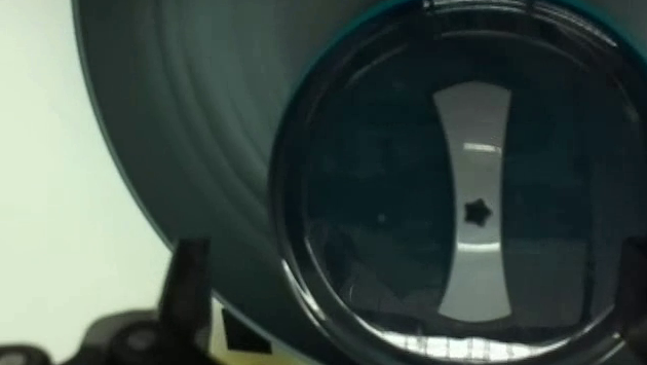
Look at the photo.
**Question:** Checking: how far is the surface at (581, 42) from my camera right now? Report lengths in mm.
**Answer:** Close to 203mm.

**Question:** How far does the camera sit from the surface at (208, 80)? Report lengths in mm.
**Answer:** Roughly 244mm.

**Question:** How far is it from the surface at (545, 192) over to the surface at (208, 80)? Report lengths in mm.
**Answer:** 110mm or so.

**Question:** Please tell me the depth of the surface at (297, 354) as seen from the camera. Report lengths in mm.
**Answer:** It's 245mm away.

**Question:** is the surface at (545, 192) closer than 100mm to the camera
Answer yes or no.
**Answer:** No

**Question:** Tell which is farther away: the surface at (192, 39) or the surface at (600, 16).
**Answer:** The surface at (192, 39) is further away.

